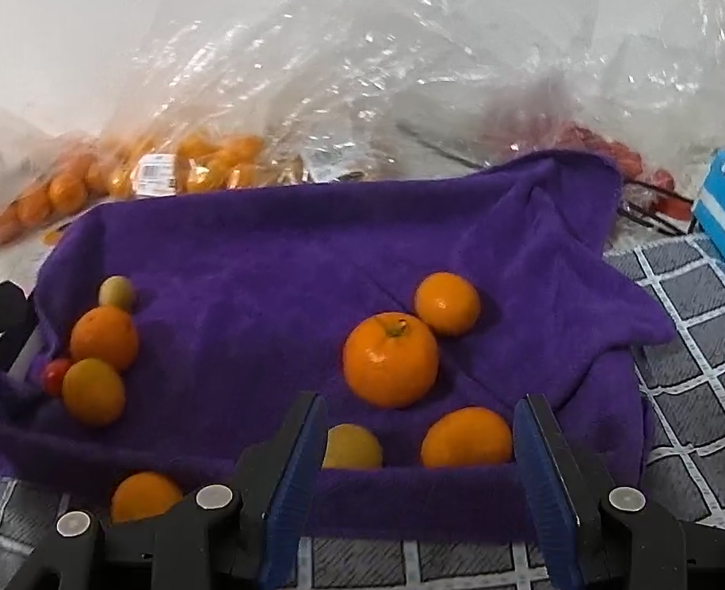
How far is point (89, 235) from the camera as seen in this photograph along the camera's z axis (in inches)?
12.43

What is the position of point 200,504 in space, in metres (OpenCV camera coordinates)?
(-0.029, 0.036, 0.077)

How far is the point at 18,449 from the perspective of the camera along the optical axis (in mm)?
185

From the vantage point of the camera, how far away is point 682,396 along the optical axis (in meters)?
0.20

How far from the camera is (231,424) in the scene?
0.22 m

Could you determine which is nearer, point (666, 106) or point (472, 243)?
point (472, 243)

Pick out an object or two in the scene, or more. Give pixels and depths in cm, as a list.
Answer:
- orange (140, 495): 15.6 cm

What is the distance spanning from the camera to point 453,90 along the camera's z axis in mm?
290

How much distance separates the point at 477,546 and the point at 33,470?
8.19 inches

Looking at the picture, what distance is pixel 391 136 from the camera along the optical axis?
1.069 ft

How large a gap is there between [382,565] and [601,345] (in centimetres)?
12.7

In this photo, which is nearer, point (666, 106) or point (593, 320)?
point (593, 320)

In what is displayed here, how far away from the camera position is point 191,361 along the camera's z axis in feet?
0.83

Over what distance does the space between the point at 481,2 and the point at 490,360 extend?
199 millimetres

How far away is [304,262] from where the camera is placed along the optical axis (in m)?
0.31

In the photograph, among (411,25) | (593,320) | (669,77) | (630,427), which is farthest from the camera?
(669,77)

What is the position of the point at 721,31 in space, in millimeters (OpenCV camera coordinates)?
(285, -215, 273)

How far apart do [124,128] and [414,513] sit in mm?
401
